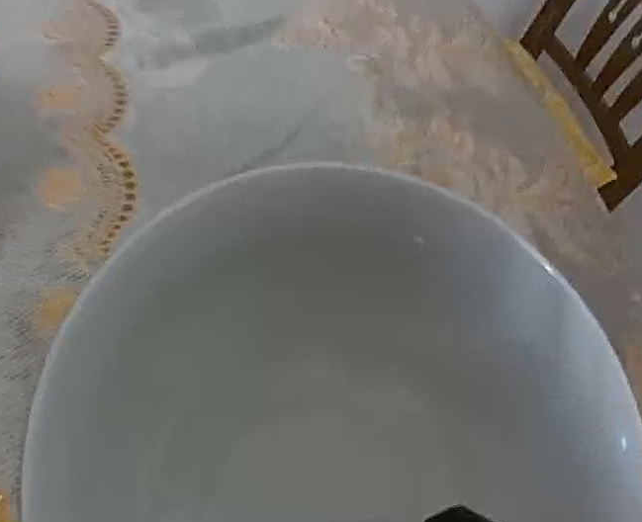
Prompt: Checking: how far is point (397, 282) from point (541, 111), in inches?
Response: 11.1 inches

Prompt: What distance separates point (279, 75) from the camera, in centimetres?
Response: 30.7 centimetres

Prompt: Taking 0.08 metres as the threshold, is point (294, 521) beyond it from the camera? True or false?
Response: True

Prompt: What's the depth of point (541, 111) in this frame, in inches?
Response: 14.5 inches

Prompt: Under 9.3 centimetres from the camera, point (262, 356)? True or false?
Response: False

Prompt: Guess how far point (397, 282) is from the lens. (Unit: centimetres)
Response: 14.4 centimetres

